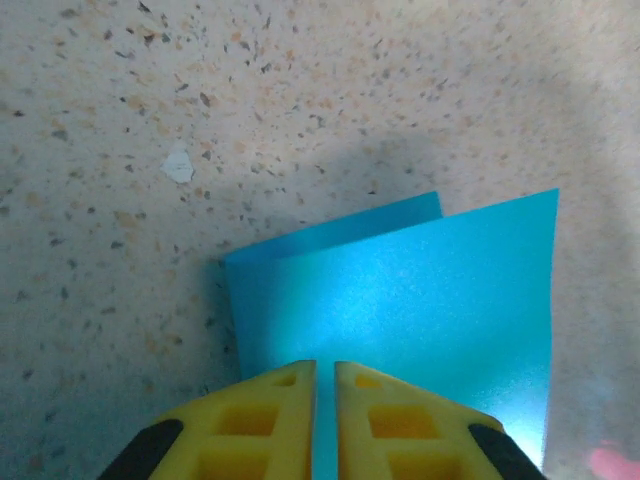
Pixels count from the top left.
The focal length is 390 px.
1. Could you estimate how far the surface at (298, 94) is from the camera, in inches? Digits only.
4.7
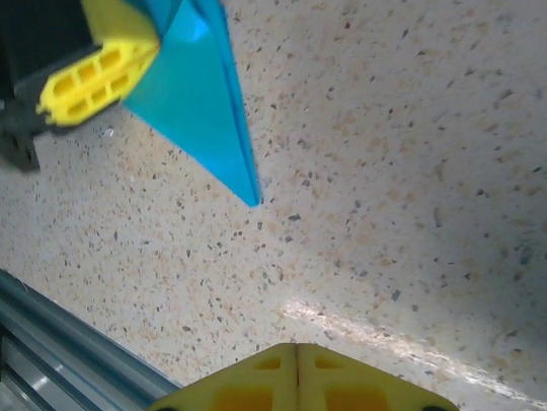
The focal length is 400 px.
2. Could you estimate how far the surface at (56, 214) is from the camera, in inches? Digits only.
10.7
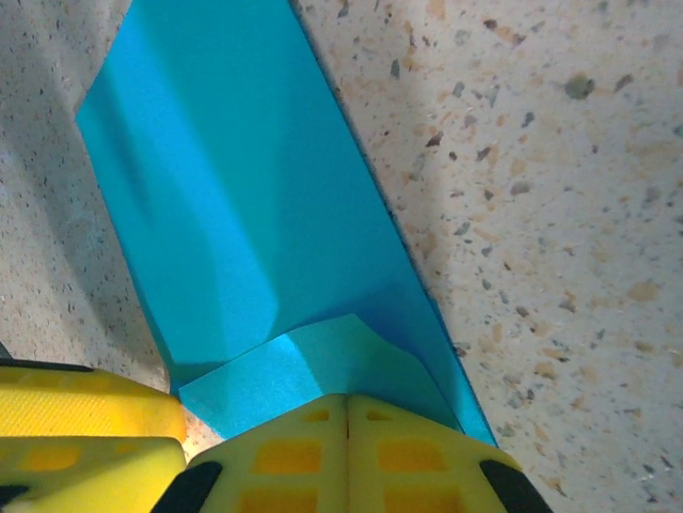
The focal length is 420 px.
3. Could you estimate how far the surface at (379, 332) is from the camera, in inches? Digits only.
3.4
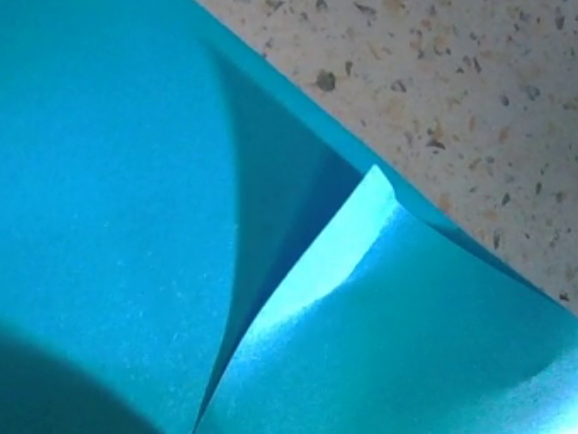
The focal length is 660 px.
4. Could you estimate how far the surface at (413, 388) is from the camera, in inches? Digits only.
4.2
